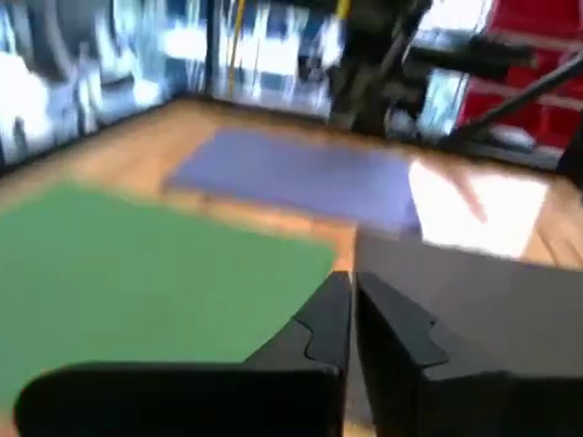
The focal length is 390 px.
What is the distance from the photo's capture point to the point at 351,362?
262 millimetres

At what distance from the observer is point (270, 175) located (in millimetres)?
516

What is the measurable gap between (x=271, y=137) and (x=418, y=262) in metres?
0.358

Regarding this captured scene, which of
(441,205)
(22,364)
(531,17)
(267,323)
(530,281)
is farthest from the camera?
(531,17)

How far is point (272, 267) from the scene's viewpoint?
34.7 cm

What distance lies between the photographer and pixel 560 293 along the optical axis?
1.183 ft

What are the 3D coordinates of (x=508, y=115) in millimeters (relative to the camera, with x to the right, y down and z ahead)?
(370, -175, 646)

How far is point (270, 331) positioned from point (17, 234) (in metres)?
0.236

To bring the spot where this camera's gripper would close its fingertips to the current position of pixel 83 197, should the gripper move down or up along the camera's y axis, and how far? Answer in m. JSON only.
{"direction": "up", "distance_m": 0.042}

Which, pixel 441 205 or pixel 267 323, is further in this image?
pixel 441 205

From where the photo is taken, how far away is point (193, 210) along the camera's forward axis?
0.415 meters

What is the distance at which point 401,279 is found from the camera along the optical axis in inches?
13.83

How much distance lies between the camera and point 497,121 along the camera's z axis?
0.659 meters

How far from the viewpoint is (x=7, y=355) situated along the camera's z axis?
0.795ft

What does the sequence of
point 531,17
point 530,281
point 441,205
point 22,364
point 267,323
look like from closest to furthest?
point 22,364 → point 267,323 → point 530,281 → point 441,205 → point 531,17

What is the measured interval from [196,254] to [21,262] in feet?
0.428

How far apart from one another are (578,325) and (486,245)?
0.123 meters

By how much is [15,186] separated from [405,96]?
18.44 inches

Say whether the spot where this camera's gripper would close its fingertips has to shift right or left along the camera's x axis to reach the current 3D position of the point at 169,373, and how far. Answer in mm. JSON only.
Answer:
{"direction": "left", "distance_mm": 28}

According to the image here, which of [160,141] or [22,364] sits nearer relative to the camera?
[22,364]

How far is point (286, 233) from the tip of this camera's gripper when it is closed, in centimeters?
29.0

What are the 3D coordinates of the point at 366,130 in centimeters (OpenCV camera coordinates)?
(13.8, -16.2, 71.7)

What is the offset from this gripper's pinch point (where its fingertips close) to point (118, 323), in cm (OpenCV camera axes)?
(-13.4, 5.1, 16.4)

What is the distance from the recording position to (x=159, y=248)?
352mm

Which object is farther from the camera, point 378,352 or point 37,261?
point 37,261

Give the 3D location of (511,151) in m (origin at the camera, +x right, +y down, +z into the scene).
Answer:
(0.397, -0.121, 0.681)

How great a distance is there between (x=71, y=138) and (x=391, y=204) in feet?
1.401
